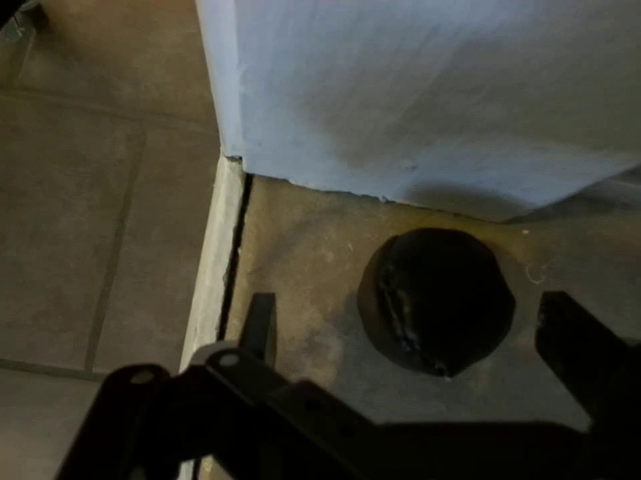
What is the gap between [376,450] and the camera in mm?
78

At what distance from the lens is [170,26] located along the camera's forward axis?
0.601 meters

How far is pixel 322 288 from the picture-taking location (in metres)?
0.218

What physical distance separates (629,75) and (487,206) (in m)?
0.108

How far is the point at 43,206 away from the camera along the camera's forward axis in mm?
548

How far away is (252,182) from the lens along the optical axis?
0.222m

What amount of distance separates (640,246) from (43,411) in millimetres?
556

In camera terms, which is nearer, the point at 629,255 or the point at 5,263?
the point at 629,255

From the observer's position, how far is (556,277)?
23.5cm

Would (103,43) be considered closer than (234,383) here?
No

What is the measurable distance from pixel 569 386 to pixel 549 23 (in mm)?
101

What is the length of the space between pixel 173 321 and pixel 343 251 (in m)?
0.377

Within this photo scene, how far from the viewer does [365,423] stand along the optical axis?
87mm

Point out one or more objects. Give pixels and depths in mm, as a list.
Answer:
- floor (302, 260): 218 mm
- pale strip (215, 260): 215 mm
- white wall (389, 99): 129 mm

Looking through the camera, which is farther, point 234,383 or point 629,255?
point 629,255

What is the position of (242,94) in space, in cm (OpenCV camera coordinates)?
(-2.2, -4.2, 14.0)

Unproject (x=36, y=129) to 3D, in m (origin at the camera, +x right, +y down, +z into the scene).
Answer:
(-0.325, -0.127, 0.561)

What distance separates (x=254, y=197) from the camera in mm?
220
